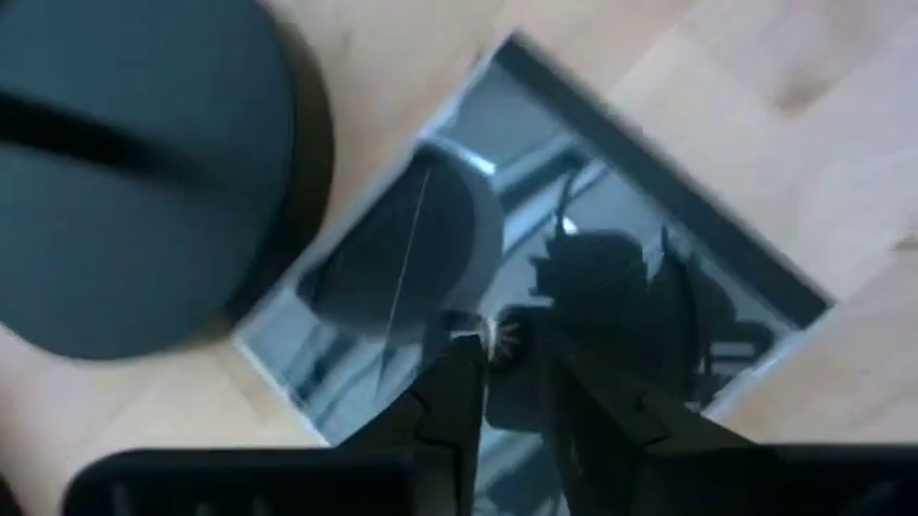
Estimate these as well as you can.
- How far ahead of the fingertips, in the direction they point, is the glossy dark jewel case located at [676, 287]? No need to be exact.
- Roughly 3cm.
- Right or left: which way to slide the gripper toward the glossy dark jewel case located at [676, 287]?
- Right.
